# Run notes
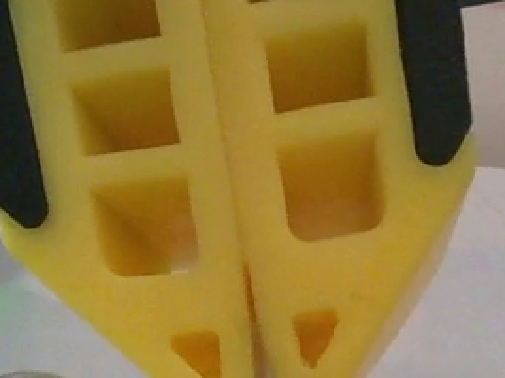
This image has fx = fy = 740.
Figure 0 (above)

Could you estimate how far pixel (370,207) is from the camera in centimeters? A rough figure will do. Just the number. 8
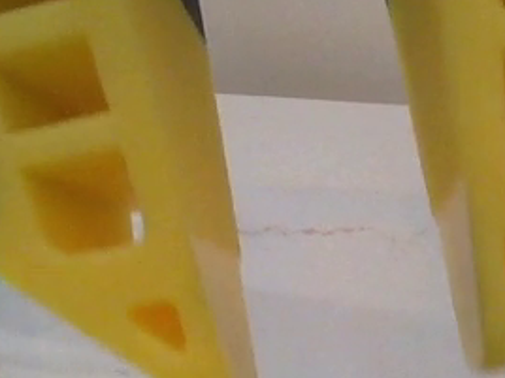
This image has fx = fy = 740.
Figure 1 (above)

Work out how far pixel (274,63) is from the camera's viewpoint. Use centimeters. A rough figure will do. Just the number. 67
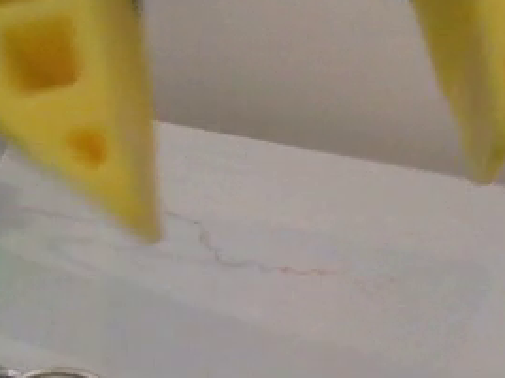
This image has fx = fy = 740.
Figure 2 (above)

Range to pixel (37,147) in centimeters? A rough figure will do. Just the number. 11
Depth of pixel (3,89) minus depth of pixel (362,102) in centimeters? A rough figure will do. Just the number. -59
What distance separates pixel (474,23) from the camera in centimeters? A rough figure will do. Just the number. 11
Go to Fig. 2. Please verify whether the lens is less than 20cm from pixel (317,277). no
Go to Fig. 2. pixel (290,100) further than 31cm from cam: yes
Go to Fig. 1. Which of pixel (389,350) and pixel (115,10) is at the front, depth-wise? pixel (115,10)
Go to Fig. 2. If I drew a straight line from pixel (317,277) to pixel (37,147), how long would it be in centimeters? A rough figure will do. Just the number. 37
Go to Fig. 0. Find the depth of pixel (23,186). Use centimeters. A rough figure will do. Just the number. 8
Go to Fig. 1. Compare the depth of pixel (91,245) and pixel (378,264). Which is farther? pixel (378,264)
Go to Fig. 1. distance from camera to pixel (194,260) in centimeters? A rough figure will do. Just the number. 7
